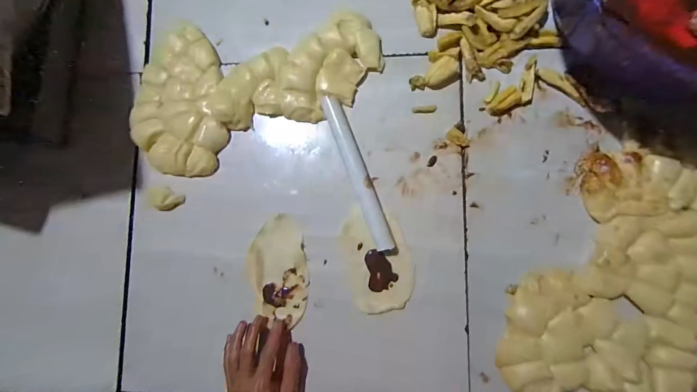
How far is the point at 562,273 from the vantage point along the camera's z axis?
43.4 centimetres

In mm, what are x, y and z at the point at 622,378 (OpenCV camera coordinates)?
(342, 228, 416)

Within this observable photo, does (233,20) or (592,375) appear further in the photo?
(233,20)

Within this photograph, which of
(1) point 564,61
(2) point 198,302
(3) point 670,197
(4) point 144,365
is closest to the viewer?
(3) point 670,197

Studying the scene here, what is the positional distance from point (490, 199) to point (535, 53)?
0.692 feet

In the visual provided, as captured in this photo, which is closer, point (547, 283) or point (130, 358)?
point (547, 283)

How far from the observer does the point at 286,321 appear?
1.535 feet

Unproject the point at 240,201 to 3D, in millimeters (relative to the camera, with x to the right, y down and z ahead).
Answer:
(-206, 10, 632)

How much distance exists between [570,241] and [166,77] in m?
0.63

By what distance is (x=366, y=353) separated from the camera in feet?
1.50

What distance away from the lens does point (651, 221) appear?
42.1cm

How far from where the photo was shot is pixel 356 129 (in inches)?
19.55

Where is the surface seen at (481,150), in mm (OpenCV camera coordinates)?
(189, -65, 473)

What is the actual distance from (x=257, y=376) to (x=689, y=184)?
604mm

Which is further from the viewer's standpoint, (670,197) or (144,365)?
(144,365)

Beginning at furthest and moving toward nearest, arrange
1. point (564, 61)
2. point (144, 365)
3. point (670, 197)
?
1. point (144, 365)
2. point (564, 61)
3. point (670, 197)

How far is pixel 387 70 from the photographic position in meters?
0.50

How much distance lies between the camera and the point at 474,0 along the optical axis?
1.527ft

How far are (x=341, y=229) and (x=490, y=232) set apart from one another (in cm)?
20.7

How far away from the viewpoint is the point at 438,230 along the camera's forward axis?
469 millimetres

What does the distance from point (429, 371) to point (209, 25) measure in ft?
2.00

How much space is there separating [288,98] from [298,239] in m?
0.21

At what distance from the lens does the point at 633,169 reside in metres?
0.43
